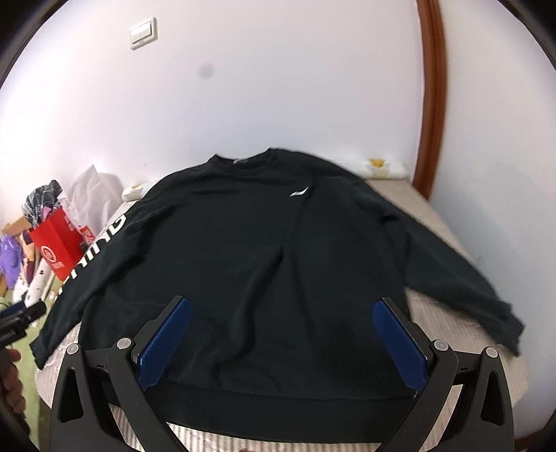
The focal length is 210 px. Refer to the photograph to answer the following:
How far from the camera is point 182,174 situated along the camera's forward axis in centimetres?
50.3

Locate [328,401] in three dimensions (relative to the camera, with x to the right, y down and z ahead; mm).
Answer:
(46, 165, 165)

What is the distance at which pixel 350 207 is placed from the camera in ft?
1.217

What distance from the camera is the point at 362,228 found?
1.097 feet

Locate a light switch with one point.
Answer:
(142, 34)

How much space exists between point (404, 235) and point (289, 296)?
7.61 inches

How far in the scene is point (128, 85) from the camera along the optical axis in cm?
37.0

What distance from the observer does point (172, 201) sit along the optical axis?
48.0 cm

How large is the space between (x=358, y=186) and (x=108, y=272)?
0.546 m

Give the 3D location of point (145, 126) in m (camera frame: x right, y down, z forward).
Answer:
(-0.388, -0.312, 0.462)

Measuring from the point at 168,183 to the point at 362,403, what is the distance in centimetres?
60.0

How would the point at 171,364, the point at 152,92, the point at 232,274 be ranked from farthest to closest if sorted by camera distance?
1. the point at 152,92
2. the point at 232,274
3. the point at 171,364

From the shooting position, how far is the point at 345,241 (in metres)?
0.331

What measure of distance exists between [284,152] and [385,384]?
51.1cm

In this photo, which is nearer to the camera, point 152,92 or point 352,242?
point 352,242

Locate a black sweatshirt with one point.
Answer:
(263, 264)

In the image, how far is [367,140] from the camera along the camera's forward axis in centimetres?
51.6

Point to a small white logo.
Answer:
[298, 192]

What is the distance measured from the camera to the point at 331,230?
0.359 meters

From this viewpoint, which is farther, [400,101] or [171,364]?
[400,101]
